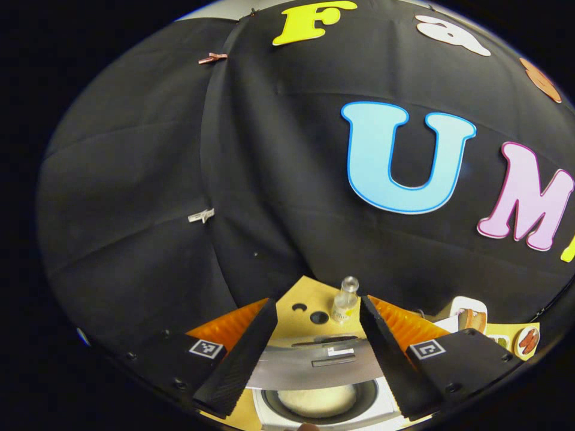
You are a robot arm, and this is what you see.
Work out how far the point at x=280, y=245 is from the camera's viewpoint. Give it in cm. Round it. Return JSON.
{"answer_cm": 67}

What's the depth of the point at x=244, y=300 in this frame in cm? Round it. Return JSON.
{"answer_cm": 84}

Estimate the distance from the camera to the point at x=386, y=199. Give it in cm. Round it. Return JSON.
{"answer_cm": 42}

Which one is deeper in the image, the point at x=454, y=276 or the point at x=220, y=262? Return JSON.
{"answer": "point at x=220, y=262"}

